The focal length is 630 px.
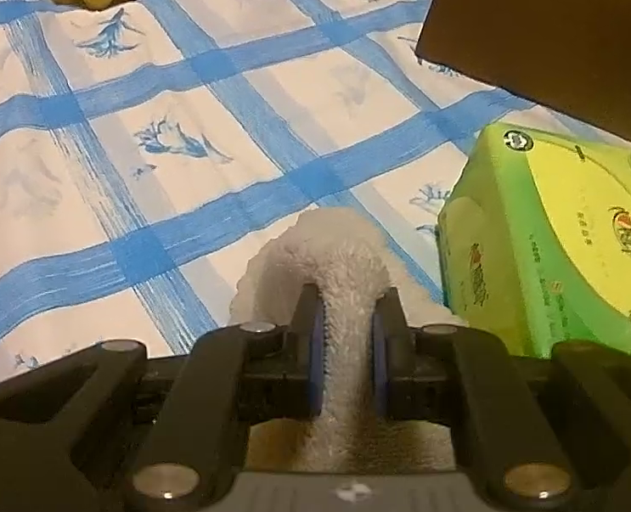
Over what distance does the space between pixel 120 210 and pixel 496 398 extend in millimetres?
269

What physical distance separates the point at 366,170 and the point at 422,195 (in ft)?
0.120

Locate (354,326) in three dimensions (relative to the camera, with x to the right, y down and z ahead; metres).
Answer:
(0.008, 0.015, 0.133)

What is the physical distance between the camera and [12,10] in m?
0.397

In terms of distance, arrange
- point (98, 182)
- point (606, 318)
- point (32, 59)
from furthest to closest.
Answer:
point (32, 59) → point (98, 182) → point (606, 318)

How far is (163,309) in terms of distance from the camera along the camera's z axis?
0.956 ft

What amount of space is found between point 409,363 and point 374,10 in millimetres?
439

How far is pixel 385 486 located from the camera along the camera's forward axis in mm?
65

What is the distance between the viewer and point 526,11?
1.318 feet

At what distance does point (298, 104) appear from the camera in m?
0.398

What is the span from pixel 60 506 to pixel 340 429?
78mm

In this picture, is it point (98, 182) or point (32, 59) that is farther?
point (32, 59)

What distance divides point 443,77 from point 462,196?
0.538ft

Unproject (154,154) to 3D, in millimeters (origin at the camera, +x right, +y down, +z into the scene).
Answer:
(-91, -55, 346)

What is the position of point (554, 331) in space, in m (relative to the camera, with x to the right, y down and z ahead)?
(0.089, 0.031, 0.226)

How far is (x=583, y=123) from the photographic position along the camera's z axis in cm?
45.1

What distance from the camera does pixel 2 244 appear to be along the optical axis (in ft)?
0.946

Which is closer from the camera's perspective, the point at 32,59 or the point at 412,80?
the point at 32,59

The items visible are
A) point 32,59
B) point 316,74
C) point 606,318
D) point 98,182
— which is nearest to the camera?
point 606,318

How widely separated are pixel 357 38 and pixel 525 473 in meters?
0.435

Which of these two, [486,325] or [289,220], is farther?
[289,220]

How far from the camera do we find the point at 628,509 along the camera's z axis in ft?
0.183

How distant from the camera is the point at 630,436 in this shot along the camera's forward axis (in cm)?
6.9
